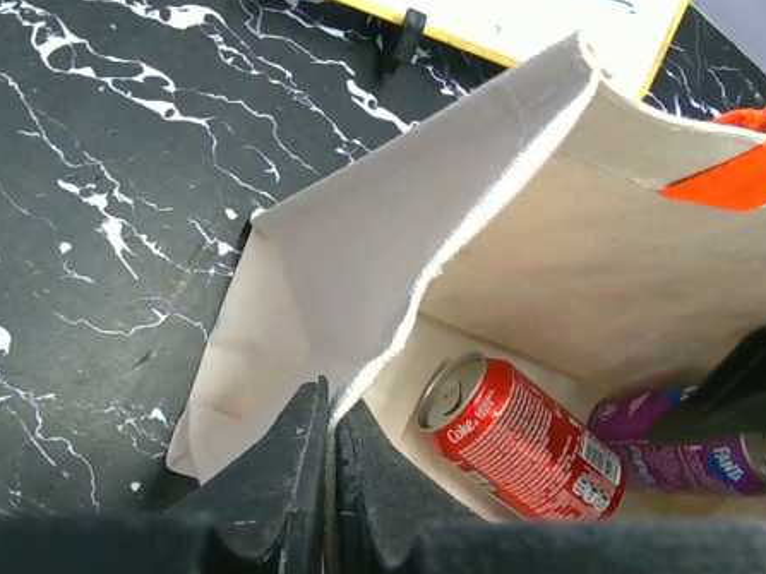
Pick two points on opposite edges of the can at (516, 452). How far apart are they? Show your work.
Real size ~ 5.9 cm
Opposite edges: (488, 487), (557, 403)
Size in pixels = sqrt((557 - 488)**2 + (487 - 403)**2) = 109 px
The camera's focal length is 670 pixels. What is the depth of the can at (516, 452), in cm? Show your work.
Depth = focal length * real size / size in pixels = 670 * 5.9 / 109 = 36.3 cm
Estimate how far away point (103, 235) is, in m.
0.351
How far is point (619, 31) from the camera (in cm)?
45.8
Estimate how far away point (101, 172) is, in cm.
35.6
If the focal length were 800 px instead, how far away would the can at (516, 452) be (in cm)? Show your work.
Depth = focal length * real size / size in pixels = 800 * 5.9 / 109 = 43.3 cm
